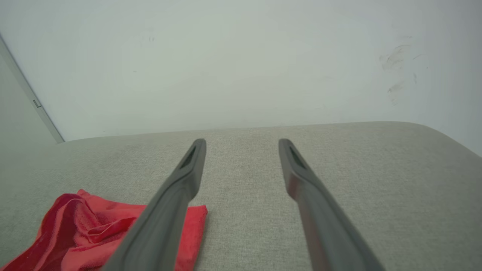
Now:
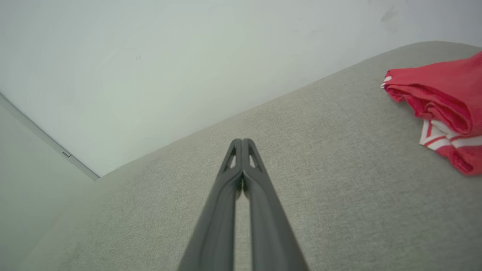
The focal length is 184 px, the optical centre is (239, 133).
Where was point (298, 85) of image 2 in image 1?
[297, 120]
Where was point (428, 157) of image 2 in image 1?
[408, 243]
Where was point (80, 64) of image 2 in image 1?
[90, 20]
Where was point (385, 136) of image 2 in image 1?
[372, 207]
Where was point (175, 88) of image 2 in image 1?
[179, 80]
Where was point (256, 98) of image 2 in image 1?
[253, 118]
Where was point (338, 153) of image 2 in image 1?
hidden
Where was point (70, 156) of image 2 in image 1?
[41, 107]
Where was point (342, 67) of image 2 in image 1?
[341, 118]
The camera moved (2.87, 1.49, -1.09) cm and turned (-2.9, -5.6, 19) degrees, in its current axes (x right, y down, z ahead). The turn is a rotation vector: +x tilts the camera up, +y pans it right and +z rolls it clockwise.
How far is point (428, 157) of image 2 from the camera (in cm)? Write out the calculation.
Same point in image 1: (408, 243)
Lens distortion: too large to triangulate
Depth by eye ~ 17.3 cm
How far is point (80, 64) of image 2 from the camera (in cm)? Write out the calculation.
Same point in image 1: (90, 20)
Lens distortion: too large to triangulate
Depth by eye ~ 66.2 cm
